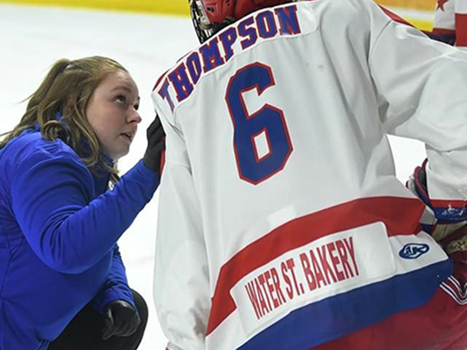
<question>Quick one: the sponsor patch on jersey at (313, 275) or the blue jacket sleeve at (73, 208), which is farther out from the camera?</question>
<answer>The blue jacket sleeve is further.</answer>
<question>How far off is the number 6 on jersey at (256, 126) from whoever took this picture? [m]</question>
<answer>3.14 metres.</answer>
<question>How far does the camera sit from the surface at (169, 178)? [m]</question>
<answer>Depth: 3.28 metres.</answer>
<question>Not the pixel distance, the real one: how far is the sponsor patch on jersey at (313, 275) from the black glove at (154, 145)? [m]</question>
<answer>Roughly 0.67 metres in a straight line.</answer>
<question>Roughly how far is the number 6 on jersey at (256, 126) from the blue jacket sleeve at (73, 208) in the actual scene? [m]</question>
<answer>Around 0.79 metres.</answer>
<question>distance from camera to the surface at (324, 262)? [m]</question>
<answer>3.09 metres or so.</answer>
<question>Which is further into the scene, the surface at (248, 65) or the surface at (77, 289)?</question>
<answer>That would be the surface at (77, 289).</answer>
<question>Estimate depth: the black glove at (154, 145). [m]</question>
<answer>Roughly 3.62 metres from the viewpoint.</answer>
